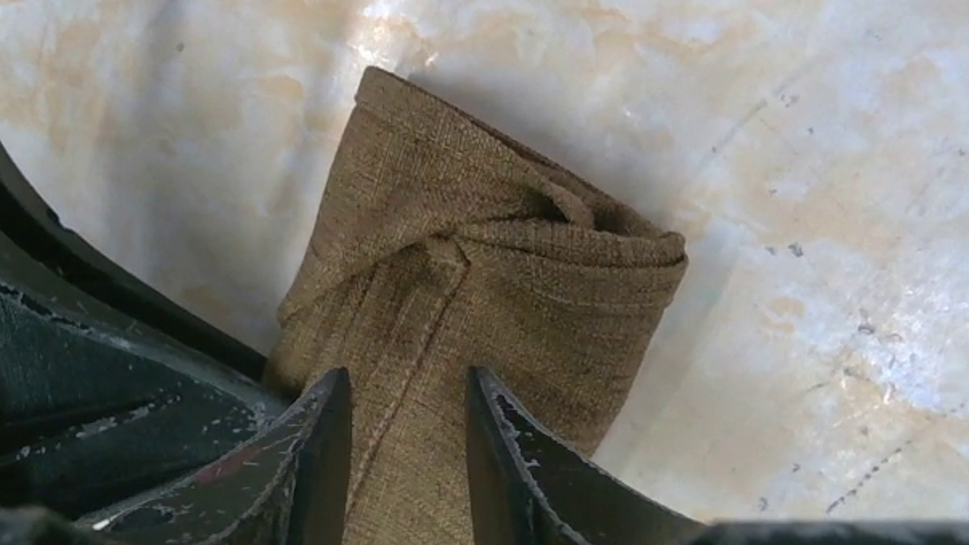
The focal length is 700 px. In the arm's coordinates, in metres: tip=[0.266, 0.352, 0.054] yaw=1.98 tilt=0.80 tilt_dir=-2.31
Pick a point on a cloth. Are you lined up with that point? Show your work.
Cloth: pixel (479, 264)
Spot straight below the gripper: (439, 359)
Error right in the picture ~ 0.011 m
Error up in the picture ~ 0.023 m
Picture right, in the arm's axes = (cos(yaw), sin(yaw)) = (cos(1.98), sin(1.98)) = (-0.398, 0.917)
Picture up, in the arm's axes = (-sin(yaw), cos(yaw)) = (-0.917, -0.398)
Move = error right * picture right + error up * picture up = 0.011 * (-0.398, 0.917) + 0.023 * (-0.917, -0.398) = (-0.025, 0.001) m
Target = tip + move = (0.266, 0.352) + (-0.025, 0.001) = (0.241, 0.353) m
Distance to move = sqrt((-0.025)**2 + 0.001**2) = 0.025 m
Lined up (within 0.02 m)? 0.025 >= 0.02, so no
